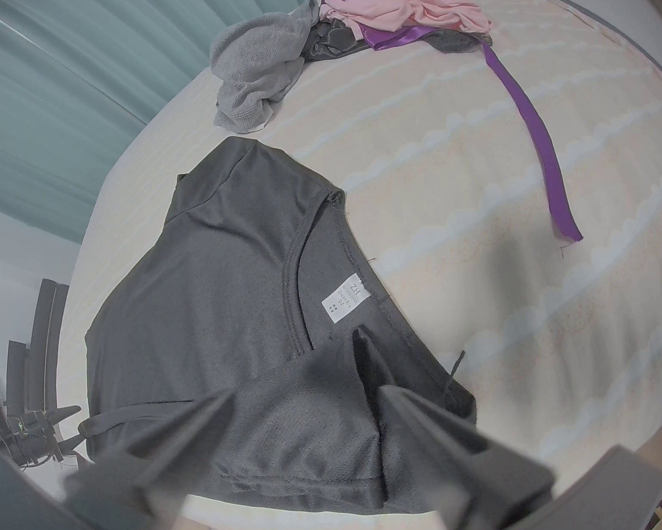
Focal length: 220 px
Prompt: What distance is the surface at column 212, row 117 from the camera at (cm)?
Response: 38.0

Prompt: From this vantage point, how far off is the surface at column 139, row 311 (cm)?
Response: 24.6

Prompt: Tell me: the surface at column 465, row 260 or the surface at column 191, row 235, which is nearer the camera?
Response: surface at column 465, row 260

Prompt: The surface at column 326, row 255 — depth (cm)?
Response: 17.0

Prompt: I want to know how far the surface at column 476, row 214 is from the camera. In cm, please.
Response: 14.2

